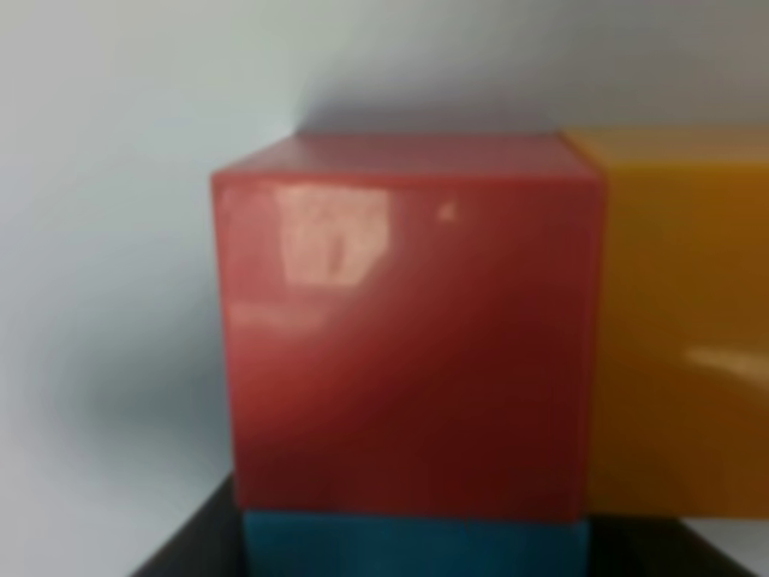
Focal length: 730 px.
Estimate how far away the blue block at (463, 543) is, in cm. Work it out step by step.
True size ≈ 4.1 cm
Endpoints: (245, 543), (588, 543)
Size in the image = 588 − 245 = 343 px
Distance = focal length × true size / size in the image = 730 × 4.1 / 343 = 8.7 cm
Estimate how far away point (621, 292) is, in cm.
7.9
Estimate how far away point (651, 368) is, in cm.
8.2
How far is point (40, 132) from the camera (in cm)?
11.3
